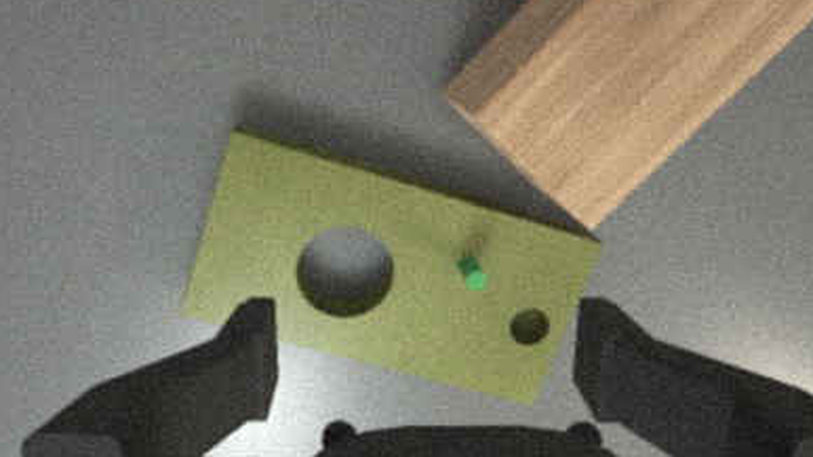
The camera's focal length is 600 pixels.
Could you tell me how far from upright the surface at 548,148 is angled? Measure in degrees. 90
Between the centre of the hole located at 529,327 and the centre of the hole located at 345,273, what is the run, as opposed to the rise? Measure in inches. 3.1
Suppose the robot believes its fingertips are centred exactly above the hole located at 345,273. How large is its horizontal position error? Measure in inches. 1.1
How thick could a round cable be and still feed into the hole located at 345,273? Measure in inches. 1.5
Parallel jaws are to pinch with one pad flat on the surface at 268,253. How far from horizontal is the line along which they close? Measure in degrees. 90
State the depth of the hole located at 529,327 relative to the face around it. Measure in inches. 0.4
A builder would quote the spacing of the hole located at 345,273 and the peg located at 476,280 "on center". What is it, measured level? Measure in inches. 1.9
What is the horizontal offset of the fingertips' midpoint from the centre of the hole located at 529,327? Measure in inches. 3.0
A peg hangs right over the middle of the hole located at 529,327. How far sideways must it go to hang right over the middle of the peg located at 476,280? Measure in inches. 1.5
